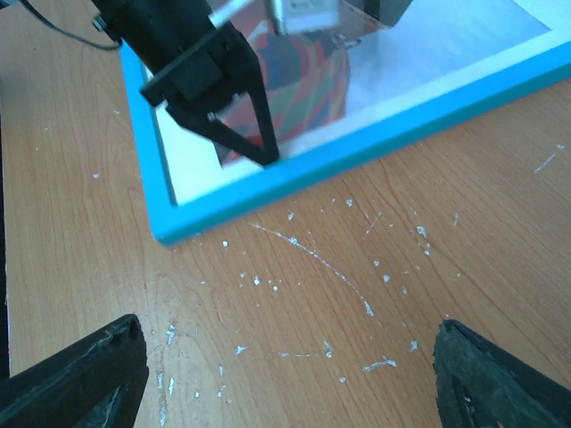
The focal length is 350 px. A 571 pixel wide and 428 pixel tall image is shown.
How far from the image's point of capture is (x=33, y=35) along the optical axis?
1.570 ft

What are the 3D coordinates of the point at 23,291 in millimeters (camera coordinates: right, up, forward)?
(-219, -66, 289)

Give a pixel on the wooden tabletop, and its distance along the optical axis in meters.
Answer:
(339, 268), 0.247 meters

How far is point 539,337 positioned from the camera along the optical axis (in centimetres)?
20.4

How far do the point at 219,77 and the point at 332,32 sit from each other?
7.97 inches

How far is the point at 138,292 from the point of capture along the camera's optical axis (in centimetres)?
26.8

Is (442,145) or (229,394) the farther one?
(442,145)

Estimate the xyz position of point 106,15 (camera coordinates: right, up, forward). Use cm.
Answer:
(-10.1, 11.1, 19.4)

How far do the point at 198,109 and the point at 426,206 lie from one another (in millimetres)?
172

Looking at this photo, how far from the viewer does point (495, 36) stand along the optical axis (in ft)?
1.023

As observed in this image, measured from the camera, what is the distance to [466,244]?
237 millimetres

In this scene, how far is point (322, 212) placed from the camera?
0.269 m

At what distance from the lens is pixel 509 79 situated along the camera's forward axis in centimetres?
27.6

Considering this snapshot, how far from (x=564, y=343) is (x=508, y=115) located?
17.2cm

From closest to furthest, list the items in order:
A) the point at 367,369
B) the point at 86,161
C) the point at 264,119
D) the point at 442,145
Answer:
the point at 367,369, the point at 264,119, the point at 442,145, the point at 86,161

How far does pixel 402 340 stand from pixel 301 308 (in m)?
0.068

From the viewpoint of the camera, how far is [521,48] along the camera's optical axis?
30.0cm

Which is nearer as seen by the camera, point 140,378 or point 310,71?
point 140,378
